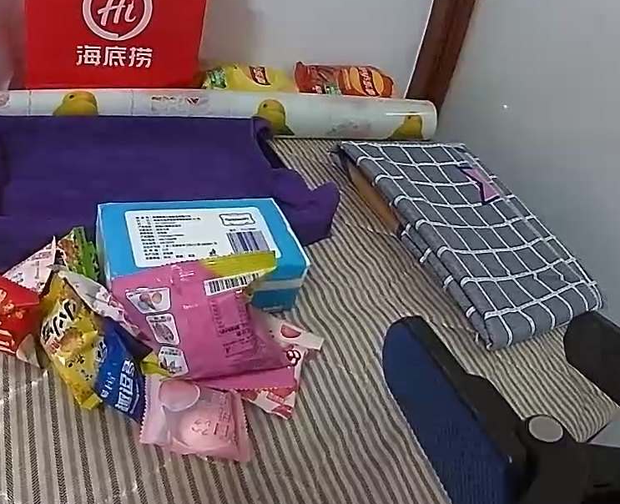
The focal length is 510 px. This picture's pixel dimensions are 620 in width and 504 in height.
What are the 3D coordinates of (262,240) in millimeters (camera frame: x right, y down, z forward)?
(-38, -9, 409)

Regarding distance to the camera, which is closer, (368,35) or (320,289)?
(320,289)

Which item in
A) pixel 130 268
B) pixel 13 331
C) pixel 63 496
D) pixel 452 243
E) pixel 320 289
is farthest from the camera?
pixel 452 243

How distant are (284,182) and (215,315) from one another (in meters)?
0.270

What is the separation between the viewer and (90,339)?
31.1 centimetres

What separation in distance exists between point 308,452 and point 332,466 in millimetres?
20

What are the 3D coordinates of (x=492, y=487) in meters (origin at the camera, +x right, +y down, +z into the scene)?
(0.033, 0.040, 0.076)

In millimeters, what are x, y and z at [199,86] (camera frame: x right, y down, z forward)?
(-149, -230, 674)

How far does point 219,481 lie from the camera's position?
303 mm

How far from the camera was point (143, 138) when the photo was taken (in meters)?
0.571

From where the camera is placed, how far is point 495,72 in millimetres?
805

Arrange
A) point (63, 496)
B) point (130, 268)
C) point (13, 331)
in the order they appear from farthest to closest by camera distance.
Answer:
point (130, 268)
point (13, 331)
point (63, 496)

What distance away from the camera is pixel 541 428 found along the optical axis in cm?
8.1

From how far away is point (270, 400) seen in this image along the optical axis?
1.169ft

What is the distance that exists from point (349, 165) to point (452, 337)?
276mm

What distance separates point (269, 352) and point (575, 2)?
0.667 m

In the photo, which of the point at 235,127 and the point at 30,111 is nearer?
the point at 30,111

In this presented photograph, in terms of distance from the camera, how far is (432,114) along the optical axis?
2.586 ft

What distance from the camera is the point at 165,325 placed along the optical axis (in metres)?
0.307

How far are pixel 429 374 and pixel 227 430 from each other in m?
0.244

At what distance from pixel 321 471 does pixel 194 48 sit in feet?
1.695

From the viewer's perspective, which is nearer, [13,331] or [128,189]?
[13,331]

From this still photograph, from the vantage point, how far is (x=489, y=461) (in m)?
0.079
